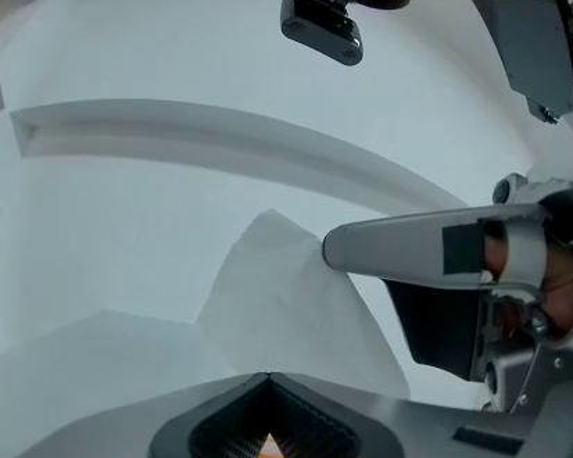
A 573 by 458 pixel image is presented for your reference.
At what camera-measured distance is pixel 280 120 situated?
68.6cm

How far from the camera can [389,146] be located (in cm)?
81.3

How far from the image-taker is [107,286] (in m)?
0.584

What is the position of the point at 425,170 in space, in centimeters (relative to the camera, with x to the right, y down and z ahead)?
(61.4, -27.9, 86.3)

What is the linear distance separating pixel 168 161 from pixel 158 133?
129 millimetres

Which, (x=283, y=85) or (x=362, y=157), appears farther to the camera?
(x=362, y=157)

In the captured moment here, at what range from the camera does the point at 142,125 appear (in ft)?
2.264

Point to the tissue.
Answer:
[279,300]

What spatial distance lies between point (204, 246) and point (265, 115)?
49.3cm

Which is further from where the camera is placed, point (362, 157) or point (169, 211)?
point (362, 157)

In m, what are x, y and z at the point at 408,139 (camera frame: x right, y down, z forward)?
(0.534, -0.406, 0.860)

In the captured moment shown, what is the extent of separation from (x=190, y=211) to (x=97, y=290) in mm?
467

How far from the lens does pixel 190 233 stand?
2.308 feet

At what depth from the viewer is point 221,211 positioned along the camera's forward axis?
0.746m

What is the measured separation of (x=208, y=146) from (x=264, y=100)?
263mm

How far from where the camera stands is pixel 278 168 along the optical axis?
32.77 inches

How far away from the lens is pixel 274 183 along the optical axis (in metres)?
0.818
